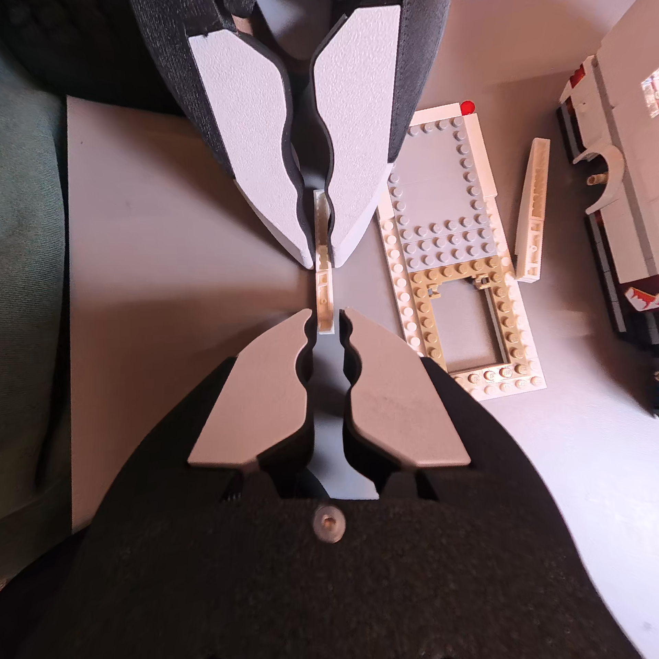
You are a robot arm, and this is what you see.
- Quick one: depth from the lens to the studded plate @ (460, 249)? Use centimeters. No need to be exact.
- 15 cm
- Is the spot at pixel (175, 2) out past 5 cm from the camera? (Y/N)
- Y
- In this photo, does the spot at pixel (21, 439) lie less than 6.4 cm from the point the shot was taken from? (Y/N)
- N
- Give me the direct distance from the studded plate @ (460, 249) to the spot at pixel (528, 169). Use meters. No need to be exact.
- 0.06 m
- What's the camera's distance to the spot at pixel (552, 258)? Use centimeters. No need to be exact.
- 15 cm
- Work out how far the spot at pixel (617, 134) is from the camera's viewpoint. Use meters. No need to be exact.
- 0.13 m
